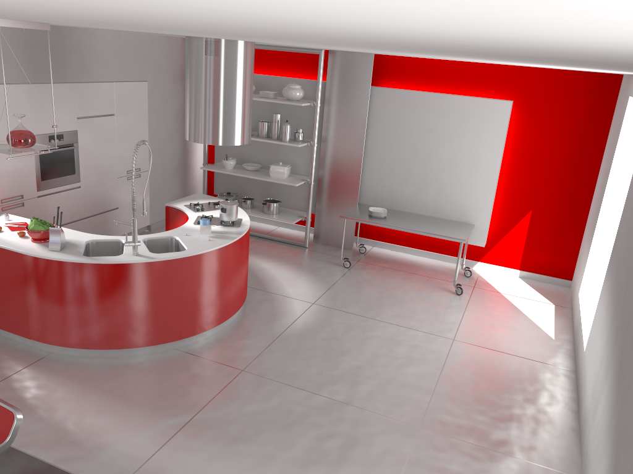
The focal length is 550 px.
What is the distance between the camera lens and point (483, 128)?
6.55 meters

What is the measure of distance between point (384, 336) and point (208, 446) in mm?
2208

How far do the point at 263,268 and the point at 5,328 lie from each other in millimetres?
2882

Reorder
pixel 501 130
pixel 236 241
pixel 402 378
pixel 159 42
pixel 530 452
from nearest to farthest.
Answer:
pixel 530 452
pixel 402 378
pixel 236 241
pixel 501 130
pixel 159 42

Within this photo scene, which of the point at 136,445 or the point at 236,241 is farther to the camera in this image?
the point at 236,241

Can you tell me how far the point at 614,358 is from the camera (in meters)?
3.46

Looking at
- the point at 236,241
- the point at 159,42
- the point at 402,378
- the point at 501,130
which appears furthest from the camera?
the point at 159,42

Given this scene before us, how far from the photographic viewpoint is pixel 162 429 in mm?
3790

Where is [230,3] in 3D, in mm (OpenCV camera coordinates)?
(-102, -280, 655)

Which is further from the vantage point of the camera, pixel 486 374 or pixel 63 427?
pixel 486 374

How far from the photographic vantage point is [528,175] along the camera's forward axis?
6775 mm

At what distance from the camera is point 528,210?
689 cm

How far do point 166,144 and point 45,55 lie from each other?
2245 millimetres

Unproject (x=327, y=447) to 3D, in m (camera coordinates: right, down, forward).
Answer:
(0.08, 1.44, 3.76)

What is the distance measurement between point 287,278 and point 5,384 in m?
3.16

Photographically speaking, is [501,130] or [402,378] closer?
[402,378]

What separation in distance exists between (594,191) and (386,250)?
2.72 metres

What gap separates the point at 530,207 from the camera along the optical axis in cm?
686

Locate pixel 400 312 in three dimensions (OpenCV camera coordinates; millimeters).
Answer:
(901, 809, 5853)

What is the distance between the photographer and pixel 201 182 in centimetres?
862

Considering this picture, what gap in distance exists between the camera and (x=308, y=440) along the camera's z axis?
3.80m

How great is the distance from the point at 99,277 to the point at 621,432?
145 inches

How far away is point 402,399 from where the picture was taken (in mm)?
4363
